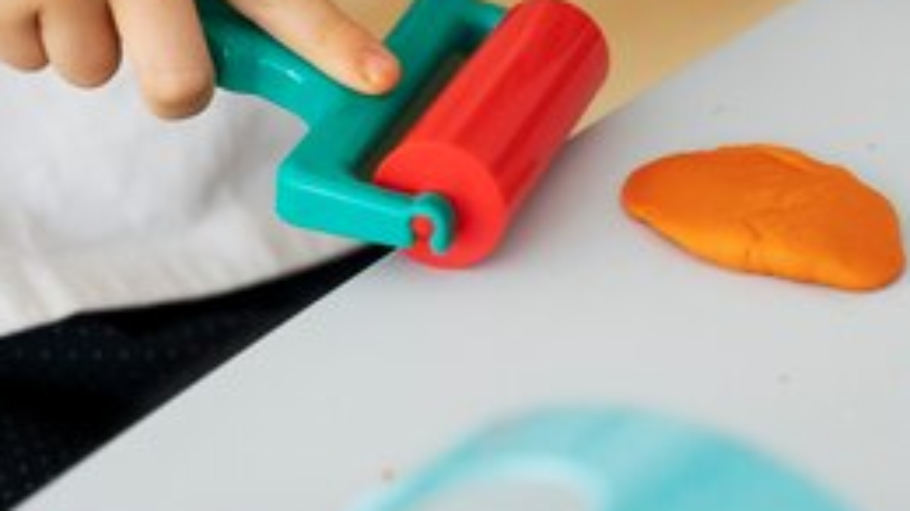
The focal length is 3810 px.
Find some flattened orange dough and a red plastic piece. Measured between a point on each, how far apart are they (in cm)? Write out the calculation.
Flattened orange dough: pixel (771, 215), depth ≈ 70.6 cm
Red plastic piece: pixel (498, 124), depth ≈ 70.9 cm
Offset across the image ≈ 5.3 cm
Depth offset = 70.9 - 70.6 = 0.3 cm
Straight-line distance = √(offset across the image² + depth offset²) = √(5.3² + 0.3²) = 5.3 cm
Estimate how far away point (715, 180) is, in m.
0.718
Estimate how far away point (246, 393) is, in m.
0.662
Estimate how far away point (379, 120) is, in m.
0.717
